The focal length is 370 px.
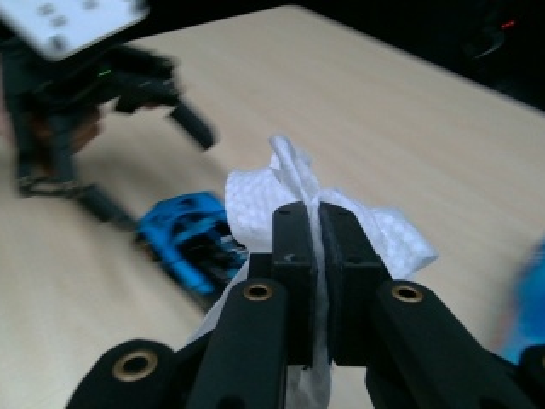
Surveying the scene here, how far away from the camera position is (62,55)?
19.4 cm

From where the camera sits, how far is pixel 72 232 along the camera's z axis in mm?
287

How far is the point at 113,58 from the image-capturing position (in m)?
0.246

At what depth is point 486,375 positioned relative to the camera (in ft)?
0.166

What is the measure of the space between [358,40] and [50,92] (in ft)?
1.636

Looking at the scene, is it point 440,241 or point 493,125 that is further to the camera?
point 493,125

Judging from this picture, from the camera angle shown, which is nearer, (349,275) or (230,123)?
(349,275)

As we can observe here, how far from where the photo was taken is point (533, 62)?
1546 mm

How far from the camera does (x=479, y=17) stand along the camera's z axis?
149.3cm

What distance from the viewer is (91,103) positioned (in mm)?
245

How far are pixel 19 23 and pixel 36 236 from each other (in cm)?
16.4

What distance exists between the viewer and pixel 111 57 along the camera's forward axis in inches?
9.64

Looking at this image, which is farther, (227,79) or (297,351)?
(227,79)

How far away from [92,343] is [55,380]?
2.6 cm

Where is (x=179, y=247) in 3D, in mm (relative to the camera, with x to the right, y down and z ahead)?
(-63, 29, 250)

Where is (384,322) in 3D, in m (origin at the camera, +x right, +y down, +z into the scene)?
(0.020, 0.021, 0.066)

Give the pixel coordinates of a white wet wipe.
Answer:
(293,196)

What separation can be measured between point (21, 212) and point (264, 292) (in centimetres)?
30.4
